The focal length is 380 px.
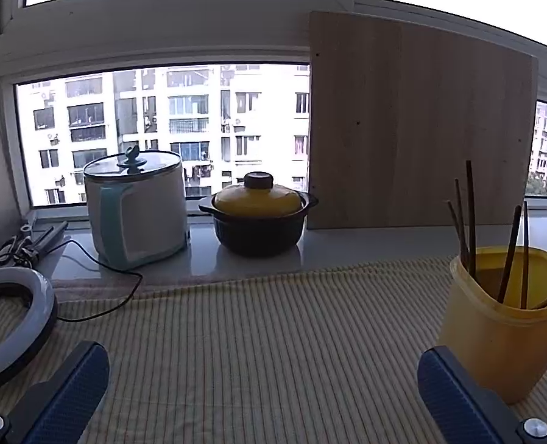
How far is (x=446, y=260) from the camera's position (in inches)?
23.37

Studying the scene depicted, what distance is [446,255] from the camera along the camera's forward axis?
637 mm

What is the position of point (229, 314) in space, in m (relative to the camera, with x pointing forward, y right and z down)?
(0.463, -0.055, 0.116)

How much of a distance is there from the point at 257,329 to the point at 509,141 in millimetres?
691

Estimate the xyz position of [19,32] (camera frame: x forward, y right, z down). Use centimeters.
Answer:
(51.6, -46.6, -36.3)

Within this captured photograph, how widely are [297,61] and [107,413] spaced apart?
2.117 ft

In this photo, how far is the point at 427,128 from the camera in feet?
2.23

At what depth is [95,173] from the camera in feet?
1.70

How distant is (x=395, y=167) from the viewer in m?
0.70

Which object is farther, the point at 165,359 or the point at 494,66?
the point at 494,66

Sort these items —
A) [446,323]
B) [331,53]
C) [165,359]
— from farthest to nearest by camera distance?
[331,53] → [165,359] → [446,323]

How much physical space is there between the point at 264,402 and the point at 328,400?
0.06m

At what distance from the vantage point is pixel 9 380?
1.016 feet

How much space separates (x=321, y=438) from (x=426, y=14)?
800 mm

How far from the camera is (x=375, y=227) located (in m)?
0.74

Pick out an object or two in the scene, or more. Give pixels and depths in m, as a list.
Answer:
- striped cloth [258, 343]: 0.416 m
- white pot [137, 208]: 0.519 m
- yellow-lidded casserole [258, 212]: 0.578 m

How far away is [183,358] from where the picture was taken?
385 millimetres

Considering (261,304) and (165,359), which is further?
(261,304)
